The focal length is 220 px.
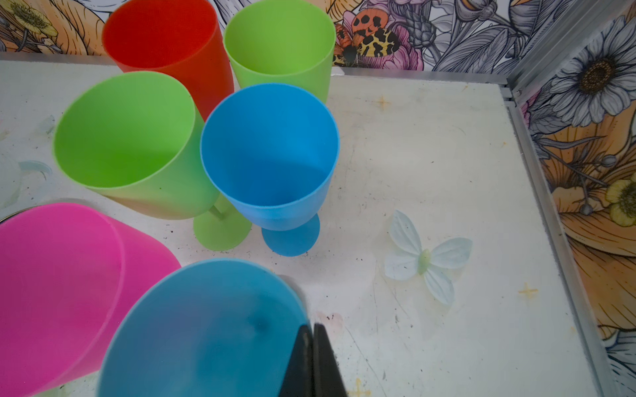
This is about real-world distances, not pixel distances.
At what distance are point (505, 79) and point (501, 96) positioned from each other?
0.072 meters

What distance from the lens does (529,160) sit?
34.7 cm

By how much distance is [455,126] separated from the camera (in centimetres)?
34.8

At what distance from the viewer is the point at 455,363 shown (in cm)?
24.0

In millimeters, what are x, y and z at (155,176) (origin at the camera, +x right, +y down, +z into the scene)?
(-87, -18, 124)

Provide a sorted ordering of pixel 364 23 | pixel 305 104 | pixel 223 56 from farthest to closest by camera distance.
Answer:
pixel 364 23, pixel 223 56, pixel 305 104

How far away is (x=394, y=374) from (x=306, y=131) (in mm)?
246

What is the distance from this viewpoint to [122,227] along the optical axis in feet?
0.403

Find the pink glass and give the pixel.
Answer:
[58,285]

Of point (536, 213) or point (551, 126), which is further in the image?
point (551, 126)

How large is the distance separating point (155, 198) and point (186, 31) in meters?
0.155

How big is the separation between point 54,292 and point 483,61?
0.604 meters

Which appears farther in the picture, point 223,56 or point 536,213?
point 536,213

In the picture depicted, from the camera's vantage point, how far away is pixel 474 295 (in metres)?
0.263

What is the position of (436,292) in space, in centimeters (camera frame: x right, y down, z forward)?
(14.8, 9.2, 26.4)

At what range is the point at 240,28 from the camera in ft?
0.583

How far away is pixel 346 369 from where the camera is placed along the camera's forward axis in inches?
9.28

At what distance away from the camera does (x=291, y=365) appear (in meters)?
0.071
